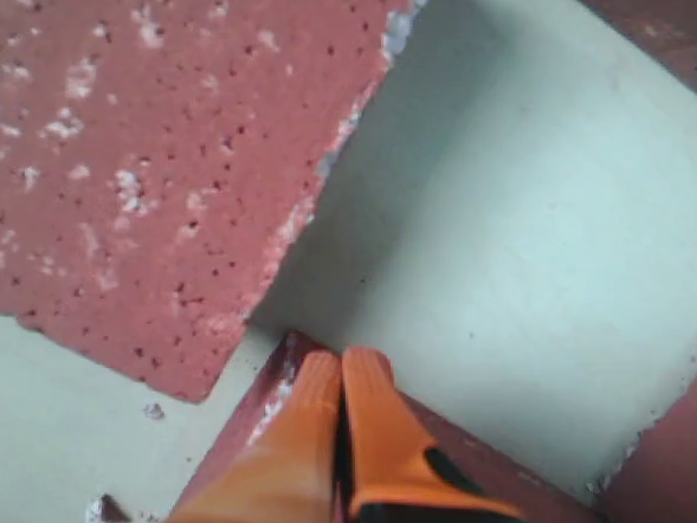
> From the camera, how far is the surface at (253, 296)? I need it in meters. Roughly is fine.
Estimated at 0.11m.
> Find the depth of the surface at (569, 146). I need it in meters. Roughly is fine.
Approximately 0.16m.
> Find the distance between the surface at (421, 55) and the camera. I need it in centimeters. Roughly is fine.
The surface at (421, 55) sits about 15cm away.
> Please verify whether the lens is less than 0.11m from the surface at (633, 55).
Nope.
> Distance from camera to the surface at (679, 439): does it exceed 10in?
Nope.
